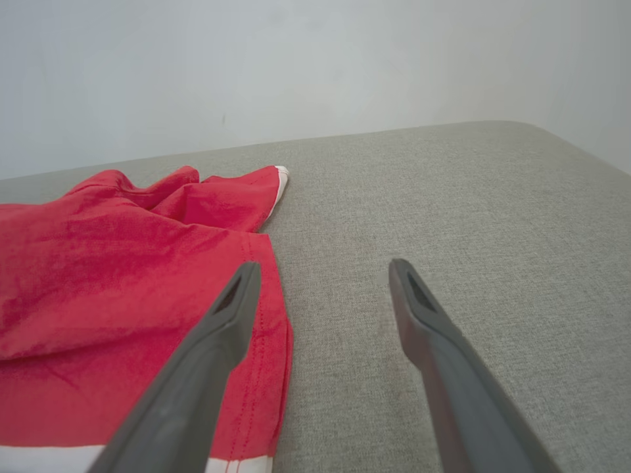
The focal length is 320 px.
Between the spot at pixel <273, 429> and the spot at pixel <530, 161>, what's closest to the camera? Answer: spot at pixel <273, 429>
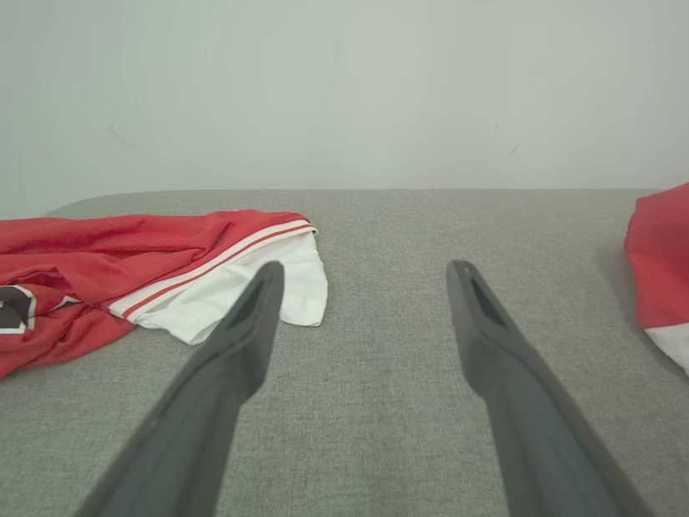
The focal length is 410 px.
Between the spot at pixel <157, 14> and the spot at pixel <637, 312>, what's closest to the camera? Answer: spot at pixel <637, 312>
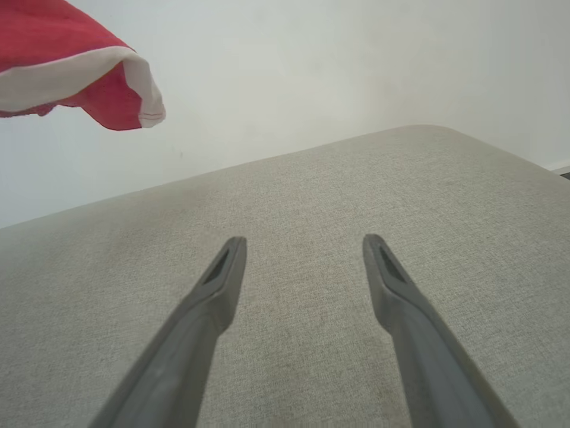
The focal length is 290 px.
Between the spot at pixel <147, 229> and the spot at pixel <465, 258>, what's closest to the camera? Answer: spot at pixel <465, 258>
